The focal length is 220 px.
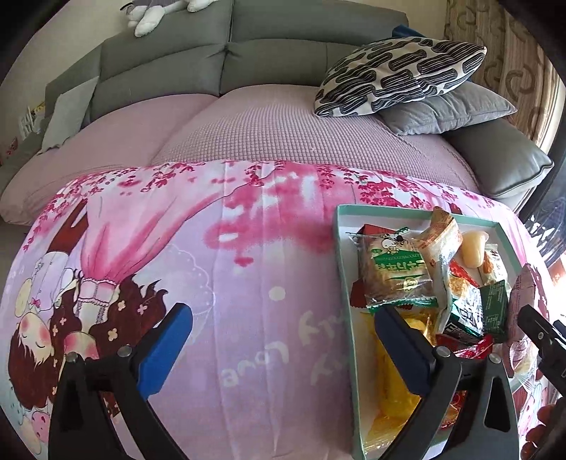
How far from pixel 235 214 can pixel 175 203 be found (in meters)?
0.085

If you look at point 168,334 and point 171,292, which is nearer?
point 168,334

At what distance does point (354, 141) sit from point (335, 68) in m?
0.248

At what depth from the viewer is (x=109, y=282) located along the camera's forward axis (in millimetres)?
176

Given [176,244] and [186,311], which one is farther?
[176,244]

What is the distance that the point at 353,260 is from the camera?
200 mm

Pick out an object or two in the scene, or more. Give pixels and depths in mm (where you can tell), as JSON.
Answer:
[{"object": "pink cloth", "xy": [247, 282], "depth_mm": 188}, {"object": "yellow packet", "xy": [393, 382], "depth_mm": 107}, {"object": "green tray", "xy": [345, 269]}]

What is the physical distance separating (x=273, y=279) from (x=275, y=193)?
0.371 ft

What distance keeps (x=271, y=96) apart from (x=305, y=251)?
0.512 metres

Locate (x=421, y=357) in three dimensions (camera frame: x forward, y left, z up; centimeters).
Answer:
(6.0, -5.2, -4.3)

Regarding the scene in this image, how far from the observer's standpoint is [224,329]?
162 millimetres

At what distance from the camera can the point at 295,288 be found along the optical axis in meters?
0.186

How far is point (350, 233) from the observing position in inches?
8.68

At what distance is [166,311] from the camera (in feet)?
0.547

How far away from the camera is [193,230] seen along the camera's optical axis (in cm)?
22.3

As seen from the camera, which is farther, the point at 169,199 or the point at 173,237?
the point at 169,199

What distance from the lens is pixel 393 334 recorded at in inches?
3.33

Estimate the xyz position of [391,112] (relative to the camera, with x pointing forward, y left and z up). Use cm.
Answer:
(36.9, -23.9, 28.8)
